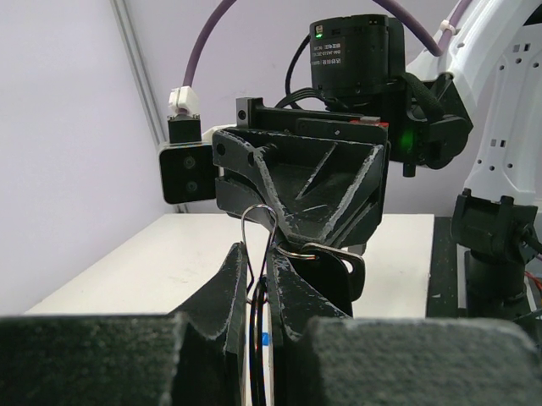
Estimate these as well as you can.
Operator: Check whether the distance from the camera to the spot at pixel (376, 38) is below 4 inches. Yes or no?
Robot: No
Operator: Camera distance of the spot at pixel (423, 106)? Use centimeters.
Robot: 27 centimeters
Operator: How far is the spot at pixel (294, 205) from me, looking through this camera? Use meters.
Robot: 0.16 meters
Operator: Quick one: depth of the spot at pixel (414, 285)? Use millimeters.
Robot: 548 millimeters
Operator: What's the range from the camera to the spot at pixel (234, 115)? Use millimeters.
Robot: 870 millimeters
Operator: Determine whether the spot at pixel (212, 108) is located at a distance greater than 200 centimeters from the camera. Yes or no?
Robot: No
